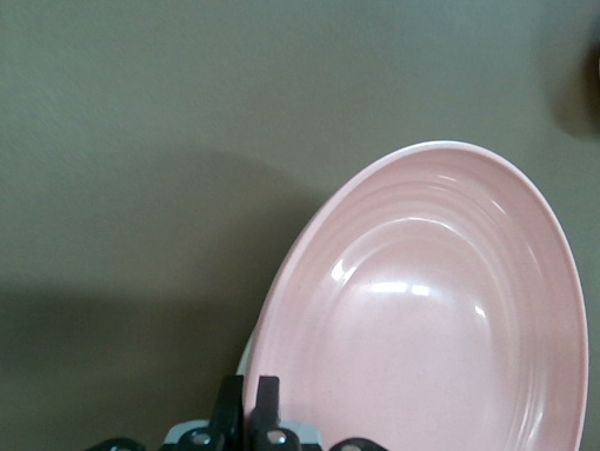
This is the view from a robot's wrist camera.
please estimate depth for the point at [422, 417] Around 20.9 centimetres.
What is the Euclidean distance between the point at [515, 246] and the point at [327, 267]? Around 10.0 centimetres.
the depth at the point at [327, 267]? Around 18.2 centimetres.
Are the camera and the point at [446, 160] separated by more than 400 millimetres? Nope.
